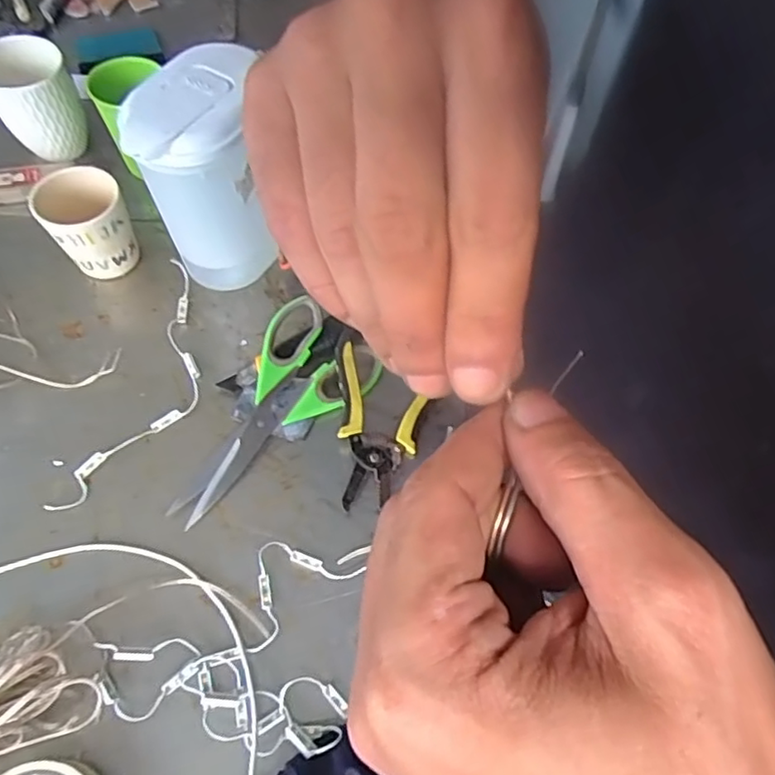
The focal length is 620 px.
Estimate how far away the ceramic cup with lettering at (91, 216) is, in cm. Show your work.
Edge pixels: (50, 172), (134, 268)
Real span ≈ 12.1 cm
Span in the image = √((134 - 50)² + (268 - 172)²) = 128 px
Depth = focal length · real span / span in the image = 620 · 12.1 / 128 = 58.6 cm
